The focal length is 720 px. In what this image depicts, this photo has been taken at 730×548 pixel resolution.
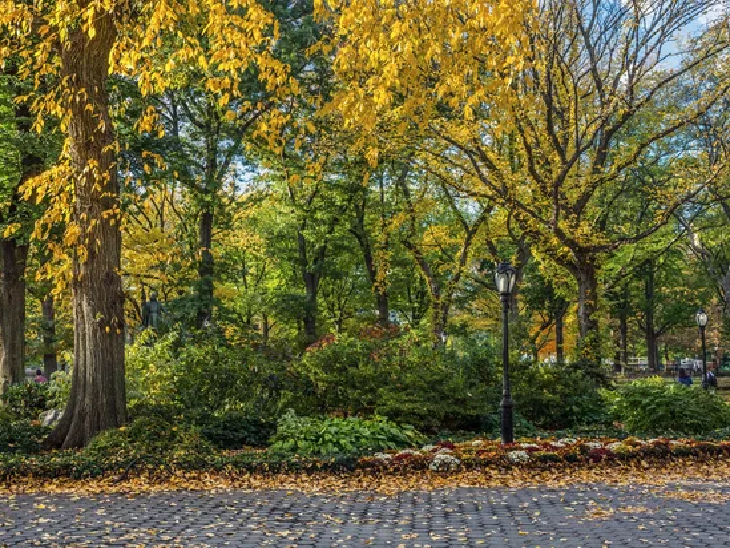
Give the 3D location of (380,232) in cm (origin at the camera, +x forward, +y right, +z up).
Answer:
(2453, 54, 142)

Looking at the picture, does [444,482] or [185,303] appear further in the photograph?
[185,303]

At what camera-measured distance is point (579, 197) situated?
1769 centimetres

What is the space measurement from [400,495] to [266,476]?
1.85 metres

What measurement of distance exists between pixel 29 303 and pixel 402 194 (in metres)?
14.1

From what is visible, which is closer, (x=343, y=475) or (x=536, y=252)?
(x=343, y=475)

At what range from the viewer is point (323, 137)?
19.3 metres

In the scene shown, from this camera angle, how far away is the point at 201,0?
744cm

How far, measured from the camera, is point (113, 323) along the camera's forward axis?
9846mm

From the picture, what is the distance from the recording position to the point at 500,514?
645cm

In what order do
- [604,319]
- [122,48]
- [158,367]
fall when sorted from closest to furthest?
[122,48]
[158,367]
[604,319]

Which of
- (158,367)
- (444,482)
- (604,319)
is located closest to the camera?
(444,482)

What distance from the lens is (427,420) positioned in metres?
12.3

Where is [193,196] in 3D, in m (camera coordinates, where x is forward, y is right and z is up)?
(19.96, -4.75, 2.15)

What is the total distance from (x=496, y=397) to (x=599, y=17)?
962 centimetres

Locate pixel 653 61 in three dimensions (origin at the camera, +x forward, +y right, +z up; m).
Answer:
(17.12, 6.79, 4.99)

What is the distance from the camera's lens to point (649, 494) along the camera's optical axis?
7.33 m

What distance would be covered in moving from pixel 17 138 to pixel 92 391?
295 inches

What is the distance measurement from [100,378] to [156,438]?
119 cm

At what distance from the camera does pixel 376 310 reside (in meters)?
31.9

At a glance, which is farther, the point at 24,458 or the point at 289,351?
the point at 289,351

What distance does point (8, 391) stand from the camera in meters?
15.9

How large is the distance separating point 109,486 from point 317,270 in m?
18.2
